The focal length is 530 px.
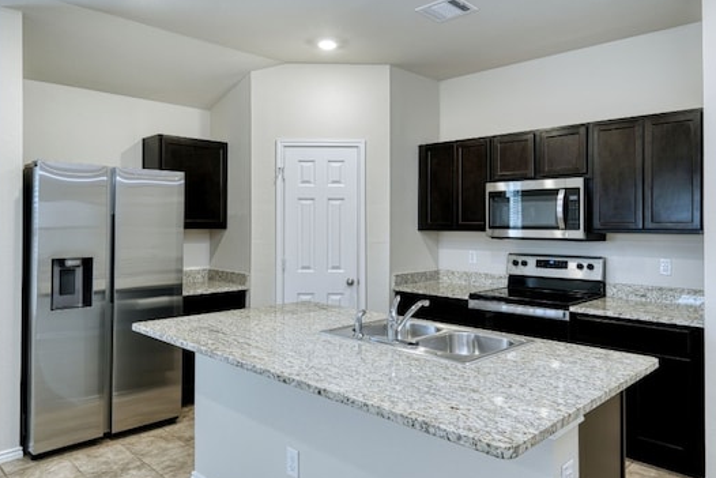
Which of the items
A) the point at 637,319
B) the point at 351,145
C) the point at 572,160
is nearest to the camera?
the point at 637,319

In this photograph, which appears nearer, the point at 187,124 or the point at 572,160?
the point at 572,160

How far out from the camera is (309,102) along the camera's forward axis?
172 inches

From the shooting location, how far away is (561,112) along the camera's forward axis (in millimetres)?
4077

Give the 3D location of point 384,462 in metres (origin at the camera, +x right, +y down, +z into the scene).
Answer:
(0.10, 0.80, 1.95)

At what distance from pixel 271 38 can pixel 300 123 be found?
808 mm

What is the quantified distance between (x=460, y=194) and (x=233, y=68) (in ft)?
6.91

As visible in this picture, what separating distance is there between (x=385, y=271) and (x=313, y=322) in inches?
67.2

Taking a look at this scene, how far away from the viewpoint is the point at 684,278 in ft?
11.4

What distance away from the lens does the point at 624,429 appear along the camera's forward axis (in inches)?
81.7

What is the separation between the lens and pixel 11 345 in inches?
130

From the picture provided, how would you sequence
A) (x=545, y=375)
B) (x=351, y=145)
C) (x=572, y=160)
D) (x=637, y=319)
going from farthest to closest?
(x=351, y=145) → (x=572, y=160) → (x=637, y=319) → (x=545, y=375)

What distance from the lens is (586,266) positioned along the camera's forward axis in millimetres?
3881

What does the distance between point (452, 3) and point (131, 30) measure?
2.11 m

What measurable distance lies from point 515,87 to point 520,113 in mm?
224

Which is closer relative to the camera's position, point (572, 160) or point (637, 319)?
point (637, 319)

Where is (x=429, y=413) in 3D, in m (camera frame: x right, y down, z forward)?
(0.19, 0.47, 1.46)

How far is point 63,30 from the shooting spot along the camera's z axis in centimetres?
346

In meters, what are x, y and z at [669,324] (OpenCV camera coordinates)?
(1.73, 0.48, 2.94)

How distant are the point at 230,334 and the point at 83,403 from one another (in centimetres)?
167

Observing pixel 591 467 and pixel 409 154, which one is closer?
pixel 591 467

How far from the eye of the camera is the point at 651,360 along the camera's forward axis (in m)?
1.98

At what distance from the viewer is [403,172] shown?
452cm
